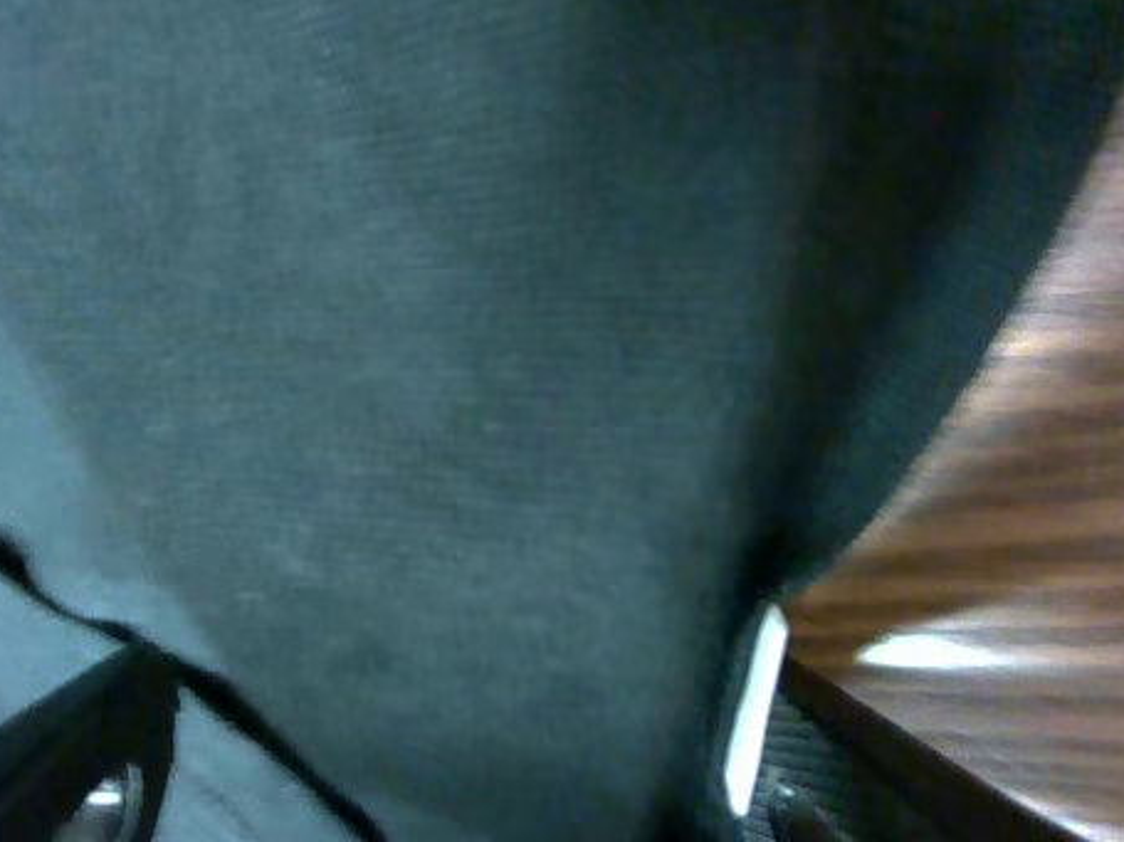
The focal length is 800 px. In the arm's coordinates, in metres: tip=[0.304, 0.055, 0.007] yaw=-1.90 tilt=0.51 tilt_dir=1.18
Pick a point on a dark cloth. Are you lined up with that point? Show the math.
Dark cloth: at (411, 295)
Where the gripper would land: (475, 653)
Gap right in the picture: about -0.011 m
Gap up in the picture: about 0.044 m
Picture right, in the arm's axes = (cos(yaw), sin(yaw)) = (cos(-1.90), sin(-1.90)) = (-0.323, -0.946)
Picture up, in the arm's axes = (-sin(yaw), cos(yaw)) = (0.946, -0.323)
Move = gap right * picture right + gap up * picture up = -0.011 * (-0.323, -0.946) + 0.044 * (0.946, -0.323) = (0.045, -0.004) m
Target = tip + move = (0.304, 0.055) + (0.045, -0.004) = (0.349, 0.051) m
Distance to move = sqrt(0.045^2 + (-0.004)^2) = 0.045 m
Lined up (within 0.02 m)? 0.045 >= 0.02, so no
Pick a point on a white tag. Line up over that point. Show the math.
White tag: at (744, 751)
Where the gripper would land: (475, 653)
Gap right in the picture: about 0.033 m
Gap up in the picture: about -0.003 m
Picture right, in the arm's axes = (cos(yaw), sin(yaw)) = (cos(-1.90), sin(-1.90)) = (-0.323, -0.946)
Picture up, in the arm's axes = (-sin(yaw), cos(yaw)) = (0.946, -0.323)
Move = gap right * picture right + gap up * picture up = 0.033 * (-0.323, -0.946) + (-0.003) * (0.946, -0.323) = (-0.013, -0.030) m
Target = tip + move = (0.304, 0.055) + (-0.013, -0.030) = (0.291, 0.025) m
Distance to move = sqrt((-0.013)^2 + (-0.030)^2) = 0.033 m
Lined up before the move (within 0.02 m)? 0.033 >= 0.02, so no
